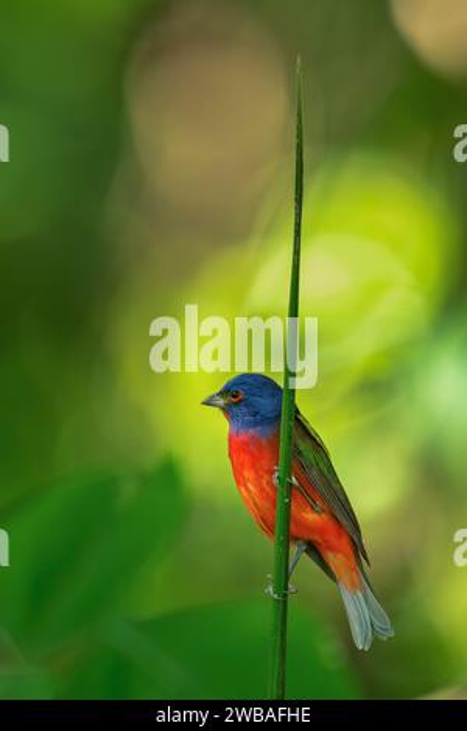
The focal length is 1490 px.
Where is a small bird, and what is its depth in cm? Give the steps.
Location: (308, 495)
Endpoints: (231, 380), (383, 638)
Apparent span = sqrt((383 - 231)^2 + (638 - 380)^2) = 299 px
True span ≈ 14.3 cm
Distance = focal length * true span / apparent span = 1490 * 14.3 / 299 = 71.3 cm
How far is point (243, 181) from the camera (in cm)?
88.2
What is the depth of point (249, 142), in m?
0.888
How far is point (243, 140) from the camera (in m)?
0.888
